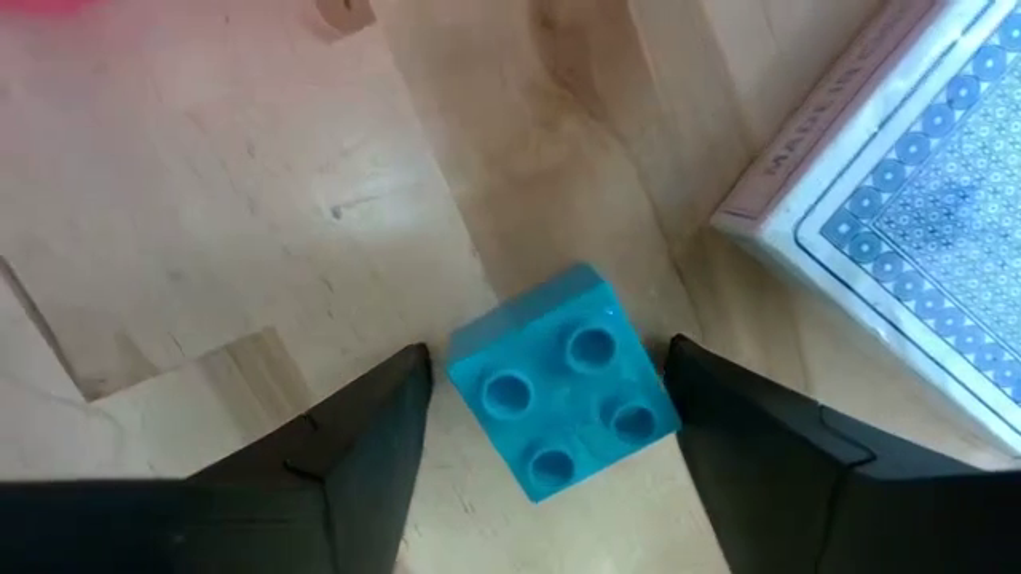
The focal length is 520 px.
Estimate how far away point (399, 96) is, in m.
0.097
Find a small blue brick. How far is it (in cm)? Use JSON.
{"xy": [559, 401], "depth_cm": 8.9}
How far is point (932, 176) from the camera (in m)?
0.086
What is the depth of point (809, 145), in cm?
8.7
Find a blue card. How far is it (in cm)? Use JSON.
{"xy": [918, 225], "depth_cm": 8.8}
